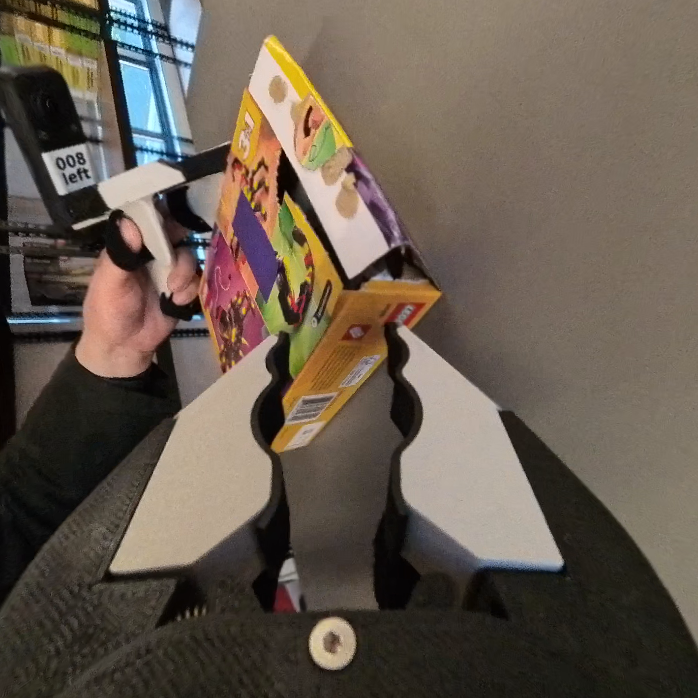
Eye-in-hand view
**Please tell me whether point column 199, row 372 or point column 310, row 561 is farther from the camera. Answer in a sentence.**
Of point column 199, row 372 and point column 310, row 561, the more remote from the camera is point column 199, row 372.

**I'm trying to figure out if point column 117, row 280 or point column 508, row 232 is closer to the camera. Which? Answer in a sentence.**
Between point column 117, row 280 and point column 508, row 232, the one that comes first in depth is point column 508, row 232.

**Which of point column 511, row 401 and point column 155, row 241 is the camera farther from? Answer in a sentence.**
Of the two, point column 511, row 401 and point column 155, row 241, the farther is point column 155, row 241.

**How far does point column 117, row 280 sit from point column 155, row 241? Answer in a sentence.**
The straight-line distance between point column 155, row 241 and point column 117, row 280 is 5.5cm.

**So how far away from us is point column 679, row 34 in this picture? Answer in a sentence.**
Point column 679, row 34 lies at roughly 10.1cm from the camera.

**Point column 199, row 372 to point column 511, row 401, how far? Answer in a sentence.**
Taking depth into account, point column 199, row 372 and point column 511, row 401 are 211.5cm apart.

